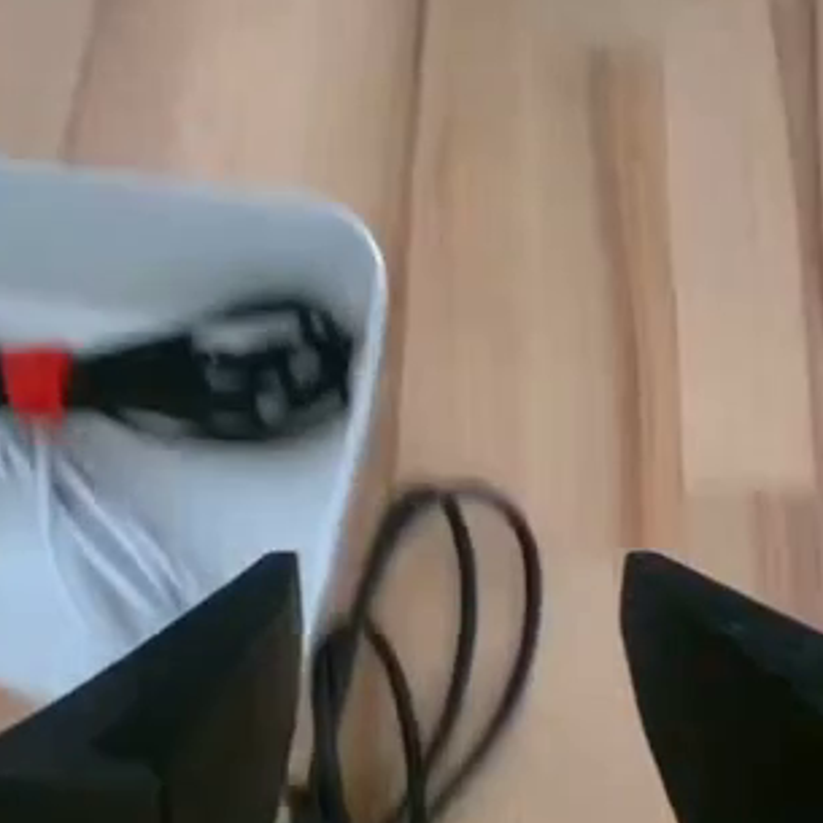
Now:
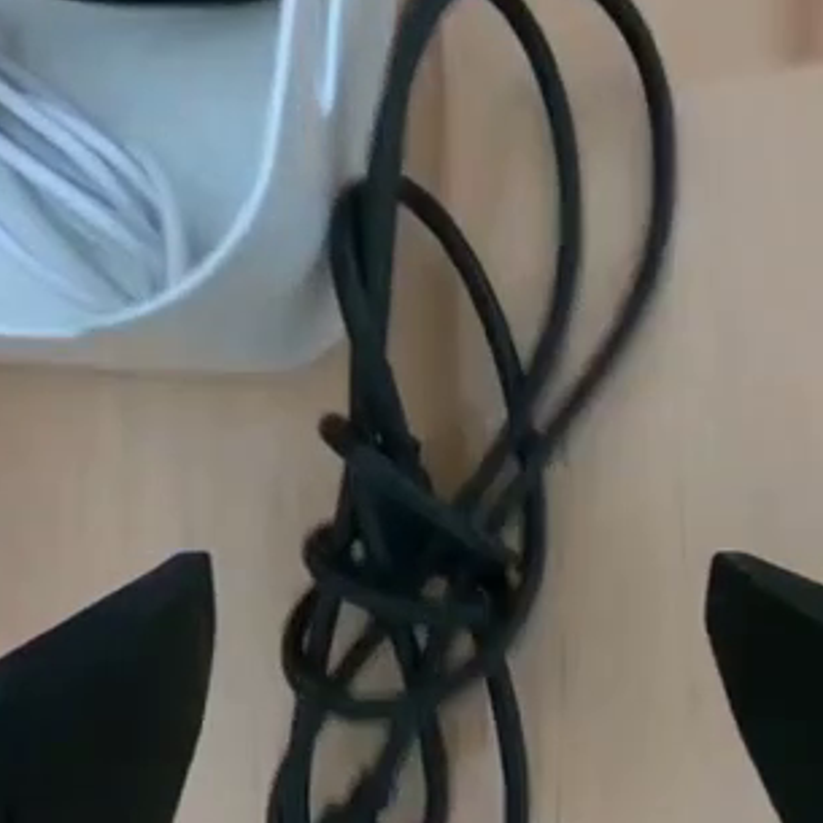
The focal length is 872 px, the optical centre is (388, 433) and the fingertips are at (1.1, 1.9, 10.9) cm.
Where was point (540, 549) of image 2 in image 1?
out of view
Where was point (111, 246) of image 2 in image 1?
[133, 611]
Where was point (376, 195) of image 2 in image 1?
[350, 643]
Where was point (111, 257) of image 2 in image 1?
[133, 618]
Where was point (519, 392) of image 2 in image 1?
[417, 775]
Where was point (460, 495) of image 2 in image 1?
out of view
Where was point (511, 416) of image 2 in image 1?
[409, 792]
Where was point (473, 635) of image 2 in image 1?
out of view
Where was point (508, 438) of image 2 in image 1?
[405, 807]
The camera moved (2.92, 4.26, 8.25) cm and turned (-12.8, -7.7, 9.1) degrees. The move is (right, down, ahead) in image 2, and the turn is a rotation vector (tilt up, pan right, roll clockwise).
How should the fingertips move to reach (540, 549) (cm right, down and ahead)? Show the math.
Match in image 1: out of view, so can't triangulate
Estimated depth: about 17.1 cm
Right of the camera = (x - centre x) * depth / focal length = (540 - 388) * 17.1 / 872 = 3.0 cm
Down from the camera = (y - centre y) * depth / focal length = (549 - 433) * 17.1 / 872 = 2.3 cm
From the fingertips = (right, down, depth) - fingertips = (3.0, 2.3, 17.1) - (1.1, 1.9, 10.9) = (1.9, 0.4, 6.2) cm
Between the fingers? no
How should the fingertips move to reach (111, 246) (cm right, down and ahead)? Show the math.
Match in image 1: (133, 611)
Lens distortion: small
Without the rotation = (133, 611) rotated by (12.8, 7.7, -9.1) degrees = (275, 439)
Disparity in y = 439 - 246 = 193 px
Pixels from centre = 439 - 433 = 6 px
Depth = (focal length * move down - pixels from centre * move ahead) / disparity = (872 * 4.26 - 6 * 8.25) / 193 = (3714.72 - 49.5) / 193 = 3665.22 / 193 = 19.0 cm
Right of the camera = (x - centre x) * depth / focal length = (111 - 388) * 19.0 / 872 = -6.0 cm
Down from the camera = (y - centre y) * depth / focal length = (246 - 433) * 19.0 / 872 = -4.1 cm
From the fingertips = (right, down, depth) - fingertips = (-6.0, -4.1, 19.0) - (1.1, 1.9, 10.9) = (-7.1, -6.0, 8.1) cm
Between the fingers? no
